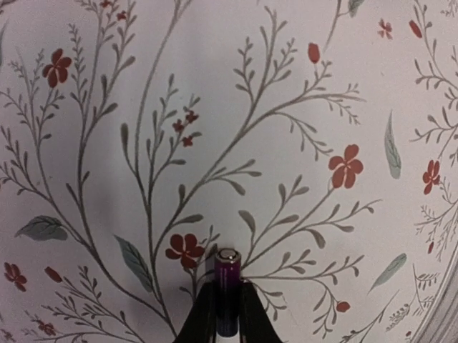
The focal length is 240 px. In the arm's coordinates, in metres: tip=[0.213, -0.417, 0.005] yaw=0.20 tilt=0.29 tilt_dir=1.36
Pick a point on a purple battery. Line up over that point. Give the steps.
Purple battery: pixel (227, 270)
Going straight down, the gripper lands at: (227, 294)
Gap right in the image: about 0.000 m
Gap up in the image: about 0.014 m
Image right, in the arm's axes = (cos(yaw), sin(yaw)) = (cos(0.20), sin(0.20)) = (0.980, 0.199)
Image up, in the arm's axes = (-sin(yaw), cos(yaw)) = (-0.199, 0.980)
Move = gap right * image right + gap up * image up = 0.000 * (0.980, 0.199) + 0.014 * (-0.199, 0.980) = (-0.003, 0.014) m
New position = tip + move = (0.213, -0.417) + (-0.003, 0.014) = (0.210, -0.403) m
Length of the move = sqrt((-0.003)^2 + 0.014^2) = 0.014 m
Lined up to begin with (within 0.02 m)? 0.014 < 0.02, so yes
